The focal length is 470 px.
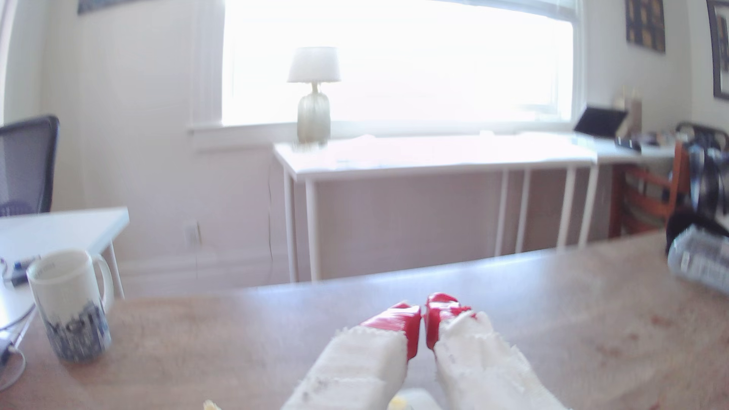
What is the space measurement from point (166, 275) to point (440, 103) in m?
1.471

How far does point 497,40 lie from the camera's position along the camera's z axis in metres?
2.029

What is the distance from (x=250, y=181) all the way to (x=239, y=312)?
1.489m

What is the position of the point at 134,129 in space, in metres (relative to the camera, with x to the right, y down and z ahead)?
(-1.028, -0.354, 1.658)

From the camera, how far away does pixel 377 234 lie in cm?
212.6

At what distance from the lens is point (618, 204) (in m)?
2.233

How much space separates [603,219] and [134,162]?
237.8 centimetres

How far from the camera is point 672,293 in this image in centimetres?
50.8

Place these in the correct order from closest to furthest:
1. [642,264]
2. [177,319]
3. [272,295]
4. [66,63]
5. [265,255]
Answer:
[177,319] < [272,295] < [642,264] < [66,63] < [265,255]

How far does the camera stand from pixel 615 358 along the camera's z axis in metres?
0.398

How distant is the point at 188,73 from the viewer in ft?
5.467

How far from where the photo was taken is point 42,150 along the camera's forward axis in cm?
84.2

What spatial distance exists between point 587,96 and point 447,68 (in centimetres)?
82.9

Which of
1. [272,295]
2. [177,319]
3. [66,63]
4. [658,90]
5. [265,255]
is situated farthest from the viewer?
[658,90]

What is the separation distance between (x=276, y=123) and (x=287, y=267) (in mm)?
647

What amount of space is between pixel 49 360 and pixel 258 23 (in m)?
1.684

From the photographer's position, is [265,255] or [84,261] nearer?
[84,261]

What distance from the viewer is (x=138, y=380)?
0.356 meters

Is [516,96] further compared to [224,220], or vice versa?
[516,96]

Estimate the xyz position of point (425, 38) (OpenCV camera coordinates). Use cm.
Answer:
(18.7, -77.6, 193.3)

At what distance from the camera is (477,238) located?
2.299 m

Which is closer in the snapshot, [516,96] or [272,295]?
[272,295]

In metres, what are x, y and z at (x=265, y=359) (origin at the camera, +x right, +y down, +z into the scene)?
(-0.110, 0.136, 0.409)
